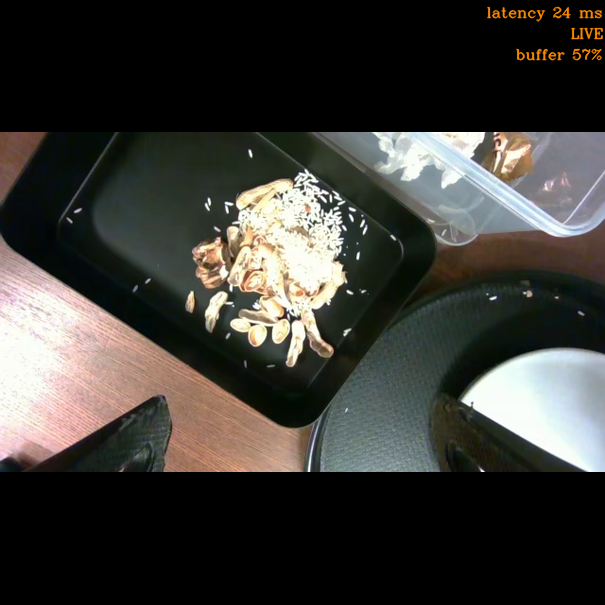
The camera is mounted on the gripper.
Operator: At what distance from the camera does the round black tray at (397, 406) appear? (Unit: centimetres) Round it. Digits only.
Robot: 28
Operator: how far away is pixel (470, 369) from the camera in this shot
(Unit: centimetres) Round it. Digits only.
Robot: 28
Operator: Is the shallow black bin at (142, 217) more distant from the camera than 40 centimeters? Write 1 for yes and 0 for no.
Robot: 0
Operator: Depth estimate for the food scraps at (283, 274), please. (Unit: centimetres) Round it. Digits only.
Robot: 25
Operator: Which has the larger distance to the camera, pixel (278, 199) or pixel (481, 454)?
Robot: pixel (278, 199)
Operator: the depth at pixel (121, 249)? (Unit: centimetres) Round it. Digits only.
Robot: 25
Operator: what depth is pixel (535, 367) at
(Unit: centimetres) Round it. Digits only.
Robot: 28
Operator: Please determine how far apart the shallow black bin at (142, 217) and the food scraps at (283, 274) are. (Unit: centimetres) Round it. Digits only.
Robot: 13
